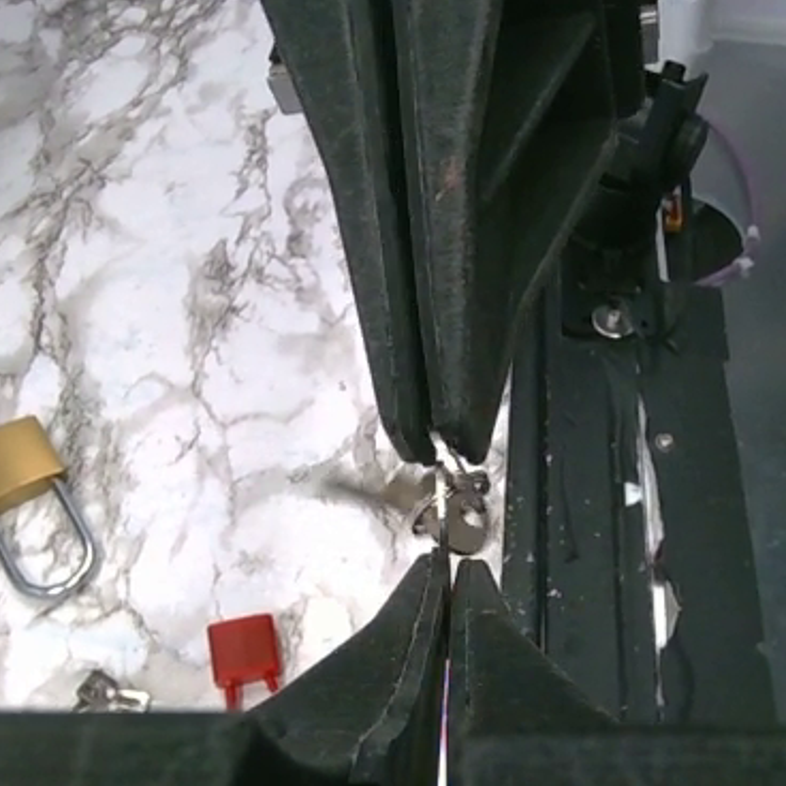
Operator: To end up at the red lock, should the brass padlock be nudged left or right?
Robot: Right
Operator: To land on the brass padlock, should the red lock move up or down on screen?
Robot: Up
